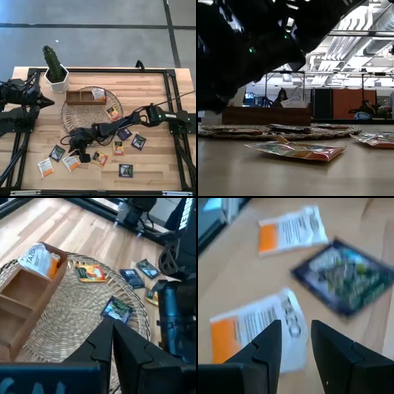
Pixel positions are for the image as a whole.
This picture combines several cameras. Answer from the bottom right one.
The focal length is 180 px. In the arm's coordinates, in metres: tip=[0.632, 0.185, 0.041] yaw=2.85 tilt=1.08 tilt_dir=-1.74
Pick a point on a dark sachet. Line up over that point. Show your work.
Dark sachet: pixel (344, 274)
Where the gripper would land: (303, 340)
Error right in the picture ~ 0.038 m
Error up in the picture ~ 0.055 m
Picture right, in the arm's axes = (cos(yaw), sin(yaw)) = (cos(2.85), sin(2.85)) = (-0.958, 0.287)
Picture up, in the arm's axes = (-sin(yaw), cos(yaw)) = (-0.287, -0.958)
Move = error right * picture right + error up * picture up = 0.038 * (-0.958, 0.287) + 0.055 * (-0.287, -0.958) = (-0.052, -0.042) m
Goal = tip + move = (0.632, 0.185) + (-0.052, -0.042) = (0.580, 0.143) m
Length of the move = sqrt((-0.052)**2 + (-0.042)**2) = 0.067 m
Lined up before the move (within 0.02 m)? 0.067 >= 0.02, so no
